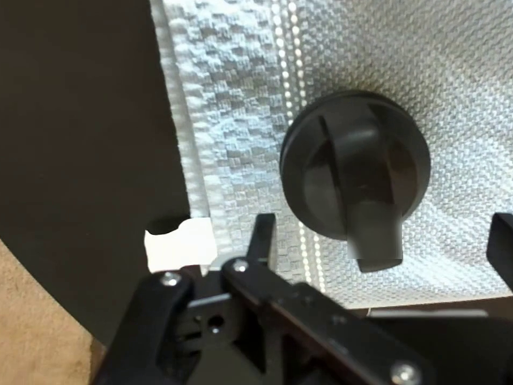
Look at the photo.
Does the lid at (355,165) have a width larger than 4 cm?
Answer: yes
